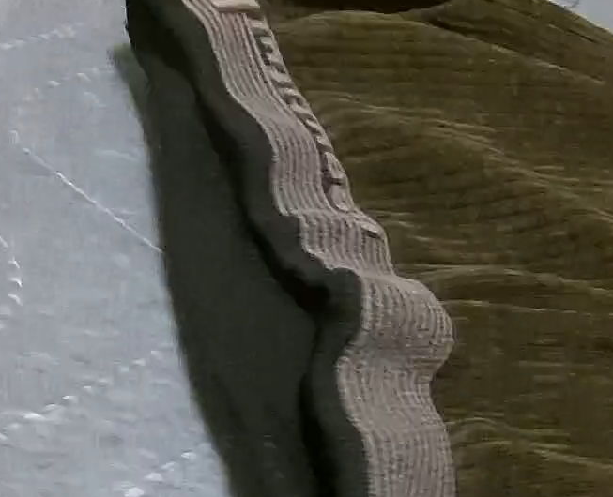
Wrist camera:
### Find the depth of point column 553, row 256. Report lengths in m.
The range from the camera to point column 553, row 256 is 0.251 metres.

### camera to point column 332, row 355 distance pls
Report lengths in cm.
Point column 332, row 355 sits 17.1 centimetres from the camera.

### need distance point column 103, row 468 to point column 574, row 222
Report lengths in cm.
From point column 103, row 468 to point column 574, row 222 it is 19.0 centimetres.

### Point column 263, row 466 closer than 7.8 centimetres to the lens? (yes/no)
No.

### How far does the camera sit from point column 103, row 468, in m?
In camera coordinates, point column 103, row 468 has a depth of 0.183 metres.

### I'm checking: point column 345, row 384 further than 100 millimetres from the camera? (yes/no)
Yes.

